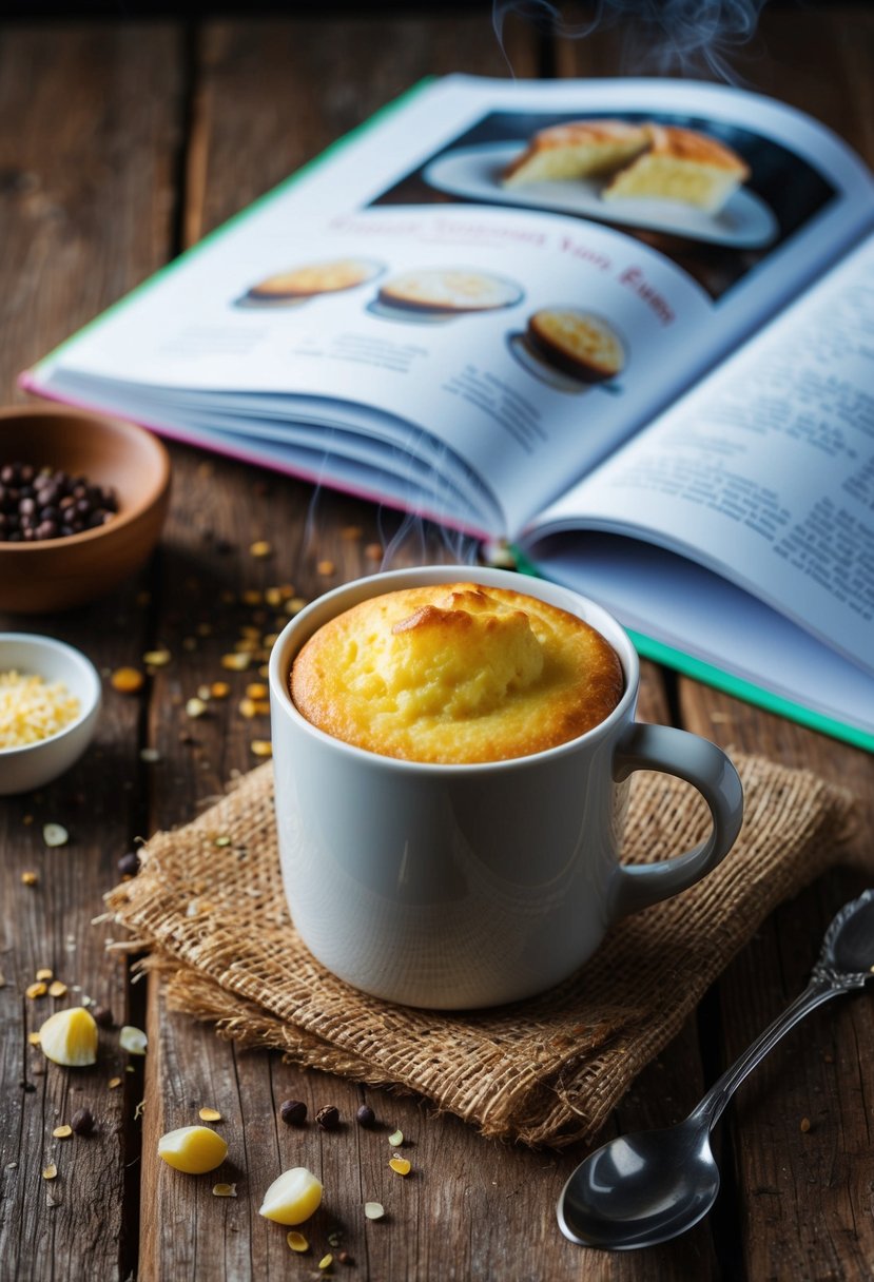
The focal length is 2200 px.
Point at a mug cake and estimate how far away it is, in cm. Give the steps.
Position in the image: (457, 675)
Opposite edges: (290, 675), (620, 675)
Span in the image = 620 - 290 = 330 px
Physical span ≈ 8.0 cm
Distance = focal length × physical span / span in the image = 2200 × 8.0 / 330 = 53.3 cm
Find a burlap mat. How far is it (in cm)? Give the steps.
Position in the image: (504, 1046)
Opposite edges: (171, 979), (837, 856)
Span in the image = √((837 - 171)² + (979 - 856)²) = 677 px
Physical span ≈ 17.5 cm
Distance = focal length × physical span / span in the image = 2200 × 17.5 / 677 = 56.9 cm
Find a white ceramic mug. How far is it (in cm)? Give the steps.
Position in the image: (474, 835)
Opposite edges: (283, 847), (739, 815)
Span in the image = √((739 - 283)² + (847 - 815)²) = 457 px
Physical span ≈ 11.2 cm
Distance = focal length × physical span / span in the image = 2200 × 11.2 / 457 = 53.9 cm
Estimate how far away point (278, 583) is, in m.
0.72
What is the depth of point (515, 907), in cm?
53.7
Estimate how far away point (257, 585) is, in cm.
72.0
